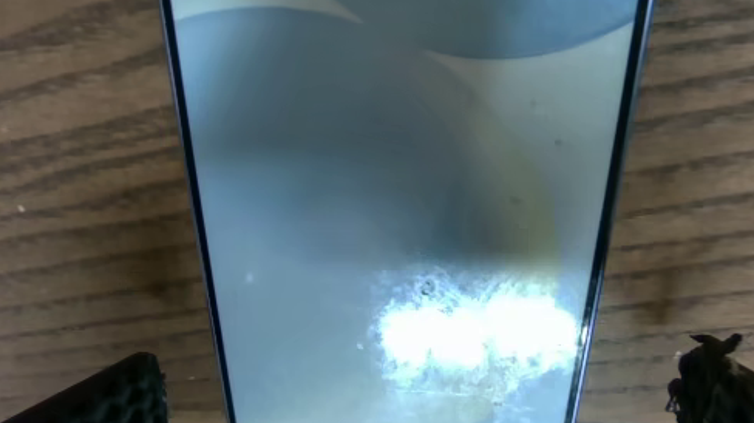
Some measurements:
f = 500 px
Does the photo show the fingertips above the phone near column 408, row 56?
No
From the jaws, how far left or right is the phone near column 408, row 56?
Right 1mm
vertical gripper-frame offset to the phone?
Up 58mm
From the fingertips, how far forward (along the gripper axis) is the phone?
11mm
